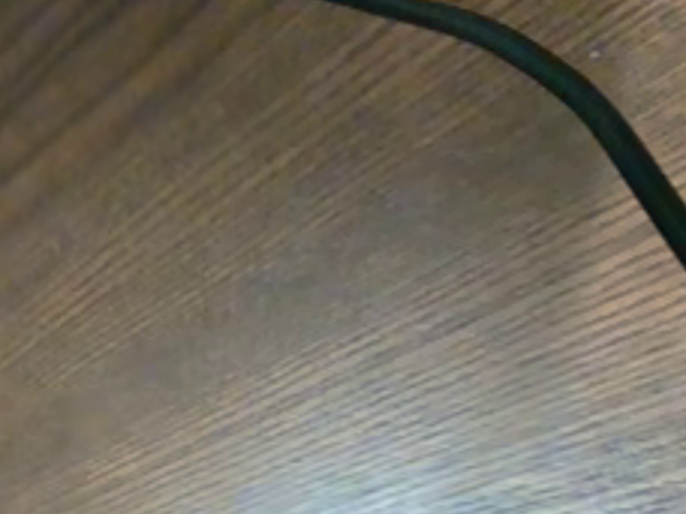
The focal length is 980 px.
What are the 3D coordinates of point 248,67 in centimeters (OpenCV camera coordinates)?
(-1.8, -3.7, 19.3)

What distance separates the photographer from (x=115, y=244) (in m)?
0.232

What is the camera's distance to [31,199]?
0.793 feet

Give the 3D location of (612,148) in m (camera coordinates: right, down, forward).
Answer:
(0.044, -0.018, 0.158)

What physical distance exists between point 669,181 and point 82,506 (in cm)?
19.8

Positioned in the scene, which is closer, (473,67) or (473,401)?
(473,67)

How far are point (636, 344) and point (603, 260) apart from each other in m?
0.017

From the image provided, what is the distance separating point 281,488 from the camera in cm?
23.5

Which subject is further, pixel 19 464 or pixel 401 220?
pixel 19 464

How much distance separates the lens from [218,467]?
0.801 feet

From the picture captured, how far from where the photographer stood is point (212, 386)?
234 millimetres

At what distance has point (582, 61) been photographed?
0.517 feet

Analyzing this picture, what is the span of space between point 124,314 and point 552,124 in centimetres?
12.2

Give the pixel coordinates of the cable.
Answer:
(642, 154)

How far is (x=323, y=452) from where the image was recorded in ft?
0.731

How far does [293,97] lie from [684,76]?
0.074 m

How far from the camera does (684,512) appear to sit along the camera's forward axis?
179 millimetres
